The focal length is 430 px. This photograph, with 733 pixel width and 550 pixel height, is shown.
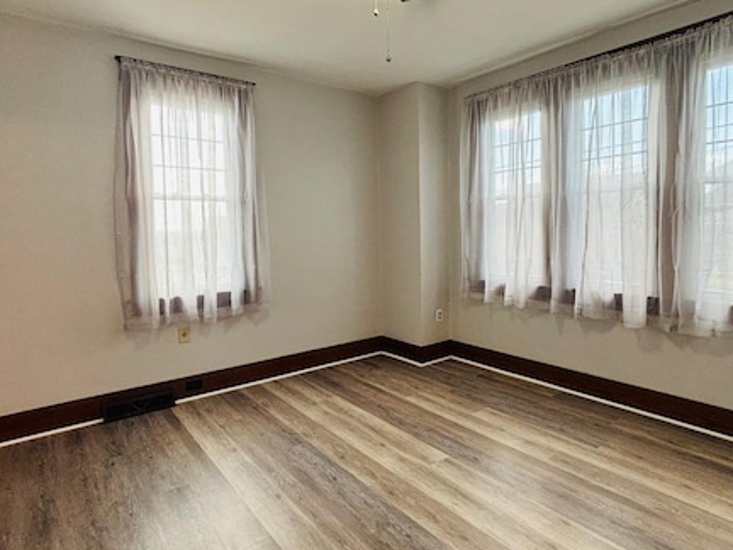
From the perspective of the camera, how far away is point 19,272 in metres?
2.80

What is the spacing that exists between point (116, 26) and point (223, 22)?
2.31 ft

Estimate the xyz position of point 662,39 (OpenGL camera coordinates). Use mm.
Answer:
(1851, 1467, -2498)

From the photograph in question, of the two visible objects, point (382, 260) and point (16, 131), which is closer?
point (16, 131)

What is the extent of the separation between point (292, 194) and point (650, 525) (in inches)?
129

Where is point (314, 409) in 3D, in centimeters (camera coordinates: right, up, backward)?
(-35, -94, -314)

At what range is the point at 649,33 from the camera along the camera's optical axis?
2.60 m

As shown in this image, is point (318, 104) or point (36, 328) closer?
point (36, 328)

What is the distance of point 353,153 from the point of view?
164 inches

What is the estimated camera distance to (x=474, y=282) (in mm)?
3902

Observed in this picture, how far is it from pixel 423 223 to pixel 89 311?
8.73ft

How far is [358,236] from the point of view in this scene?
4294 millimetres

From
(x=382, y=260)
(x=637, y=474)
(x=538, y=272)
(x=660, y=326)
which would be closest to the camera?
(x=637, y=474)

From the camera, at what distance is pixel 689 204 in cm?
246

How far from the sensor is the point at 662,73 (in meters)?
2.52

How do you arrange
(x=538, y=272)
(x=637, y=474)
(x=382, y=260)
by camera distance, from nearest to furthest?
(x=637, y=474), (x=538, y=272), (x=382, y=260)

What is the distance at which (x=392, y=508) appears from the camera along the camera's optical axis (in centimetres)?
202

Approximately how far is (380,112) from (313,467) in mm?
3315

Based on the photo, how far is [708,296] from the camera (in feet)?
7.97

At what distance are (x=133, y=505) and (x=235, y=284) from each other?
1.69m

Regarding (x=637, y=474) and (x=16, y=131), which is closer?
(x=637, y=474)

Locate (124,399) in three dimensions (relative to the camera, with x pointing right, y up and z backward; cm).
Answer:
(-166, -85, -316)

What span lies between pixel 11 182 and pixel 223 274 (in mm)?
1391
